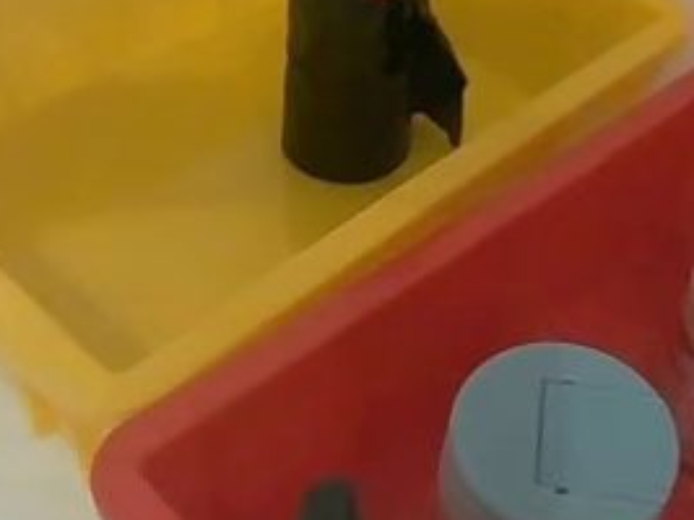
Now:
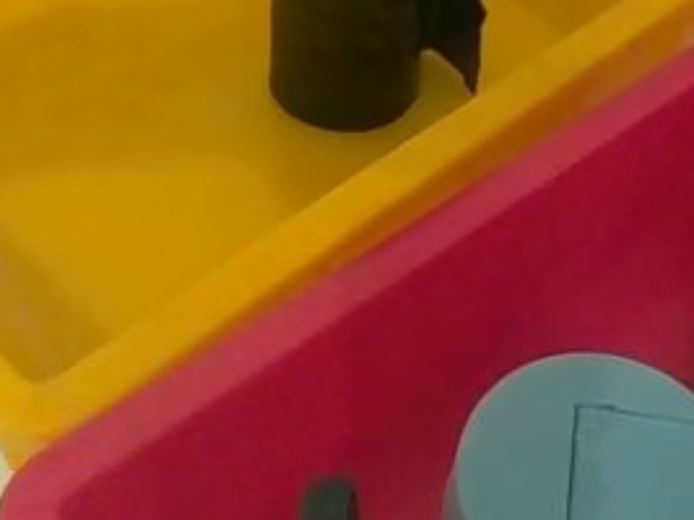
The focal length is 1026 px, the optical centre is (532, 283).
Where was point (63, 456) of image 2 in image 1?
[142, 426]
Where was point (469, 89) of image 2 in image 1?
[452, 144]
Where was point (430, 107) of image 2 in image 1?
[419, 160]
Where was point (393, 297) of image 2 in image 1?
[397, 307]
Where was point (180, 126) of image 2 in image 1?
[205, 180]
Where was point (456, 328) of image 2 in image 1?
[447, 338]
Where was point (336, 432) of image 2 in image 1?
[349, 423]
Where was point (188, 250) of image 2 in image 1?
[215, 284]
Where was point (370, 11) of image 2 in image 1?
[370, 80]
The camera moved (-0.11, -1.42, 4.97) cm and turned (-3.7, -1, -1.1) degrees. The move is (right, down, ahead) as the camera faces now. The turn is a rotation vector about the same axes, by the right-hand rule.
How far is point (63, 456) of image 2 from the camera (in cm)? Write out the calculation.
In image 1: (142, 426)
Lens distortion: small
Without the rotation = (142, 426) rotated by (3.7, 1, 1.1) degrees = (163, 351)
Shift in y = 351 - 456 = -105 px
Pixels from centre = 351 - 283 = 68 px
Depth = (focal length * move down - pixels from centre * move ahead) / shift = (1026 * (-1.42) - 68 * 4.97) / (-105) = (-1456.92 - 337.96) / (-105) = -1794.88 / (-105) = 17.1 cm
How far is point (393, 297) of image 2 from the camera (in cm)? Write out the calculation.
In image 1: (397, 307)
Lens distortion: small
Without the rotation = (397, 307) rotated by (3.7, 1, 1.1) degrees = (415, 238)
Shift in y = 238 - 297 = -59 px
Pixels from centre = 238 - 283 = -45 px
Depth = (focal length * move down - pixels from centre * move ahead) / shift = (1026 * (-1.42) - (-45) * 4.97) / (-59) = (-1456.92 - (-223.65)) / (-59) = -1233.27 / (-59) = 20.9 cm
